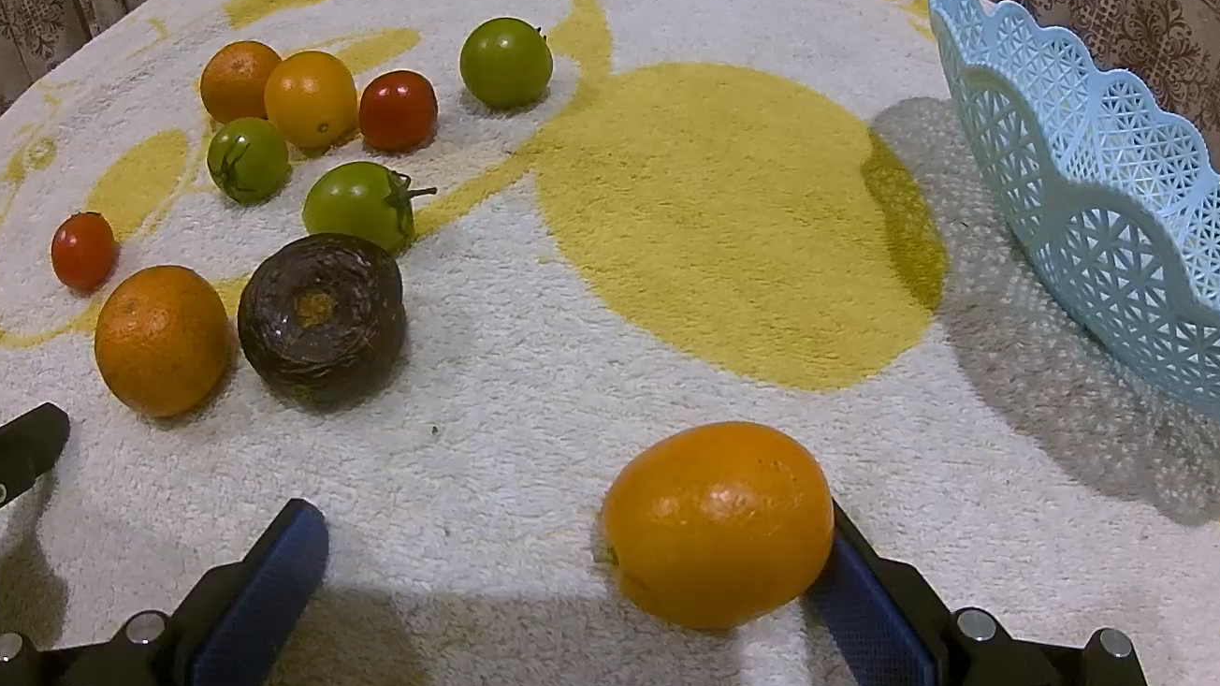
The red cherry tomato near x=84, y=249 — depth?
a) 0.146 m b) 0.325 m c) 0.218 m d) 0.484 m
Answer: a
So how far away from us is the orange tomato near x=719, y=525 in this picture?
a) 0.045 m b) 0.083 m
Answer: b
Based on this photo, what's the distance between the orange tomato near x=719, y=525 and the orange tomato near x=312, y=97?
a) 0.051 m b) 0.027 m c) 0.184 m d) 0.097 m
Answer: c
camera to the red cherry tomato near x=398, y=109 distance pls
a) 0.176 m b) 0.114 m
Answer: a
